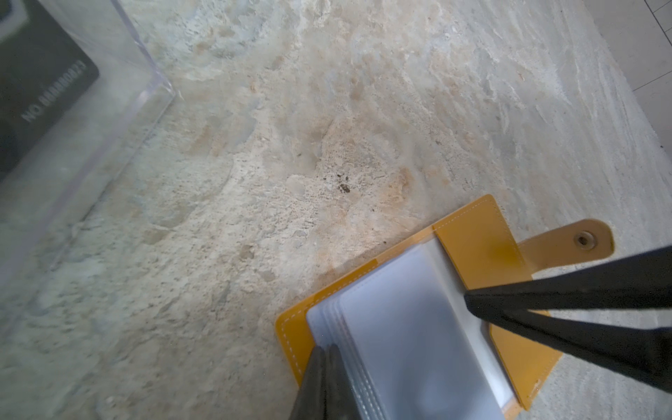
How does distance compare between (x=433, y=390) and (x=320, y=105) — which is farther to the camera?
(x=320, y=105)

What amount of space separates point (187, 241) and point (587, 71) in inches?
20.61

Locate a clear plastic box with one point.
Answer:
[120, 120]

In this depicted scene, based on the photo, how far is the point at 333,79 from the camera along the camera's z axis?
148 mm

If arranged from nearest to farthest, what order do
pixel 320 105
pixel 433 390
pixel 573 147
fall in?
pixel 433 390, pixel 320 105, pixel 573 147

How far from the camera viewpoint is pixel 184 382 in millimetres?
84

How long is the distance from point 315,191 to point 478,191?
0.424 ft

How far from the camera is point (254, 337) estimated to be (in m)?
0.096

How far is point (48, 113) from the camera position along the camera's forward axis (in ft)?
0.263

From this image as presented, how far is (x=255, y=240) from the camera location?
0.106 metres

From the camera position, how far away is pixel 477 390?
109mm

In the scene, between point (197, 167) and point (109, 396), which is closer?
point (109, 396)

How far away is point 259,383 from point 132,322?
5.0 centimetres

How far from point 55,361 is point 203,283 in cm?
4.6

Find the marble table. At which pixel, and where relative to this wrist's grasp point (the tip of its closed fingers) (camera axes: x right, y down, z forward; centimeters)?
(254, 182), offset (-3.2, -6.9, 1.8)

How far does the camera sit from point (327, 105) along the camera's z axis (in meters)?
0.141

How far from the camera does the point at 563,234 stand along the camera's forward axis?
133 mm

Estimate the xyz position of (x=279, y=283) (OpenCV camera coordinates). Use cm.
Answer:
(-2.0, 2.5, 10.4)

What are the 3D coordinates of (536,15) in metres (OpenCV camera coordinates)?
(0.280, -0.255, 0.310)
